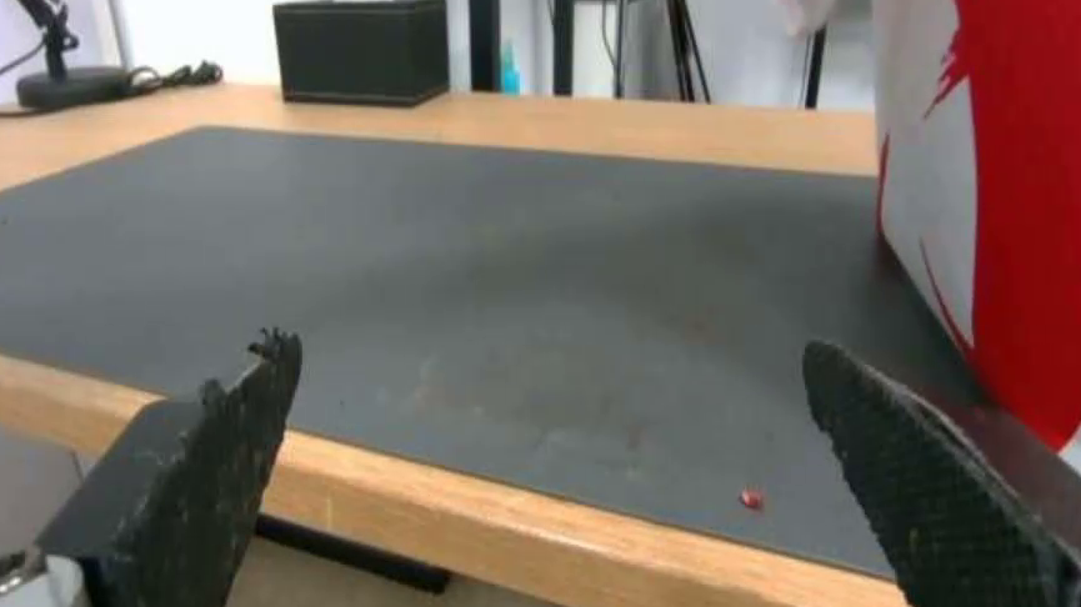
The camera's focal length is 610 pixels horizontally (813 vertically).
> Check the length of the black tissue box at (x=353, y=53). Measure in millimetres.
About 226 mm.
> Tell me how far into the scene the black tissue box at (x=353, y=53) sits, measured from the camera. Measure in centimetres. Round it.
About 80 cm.
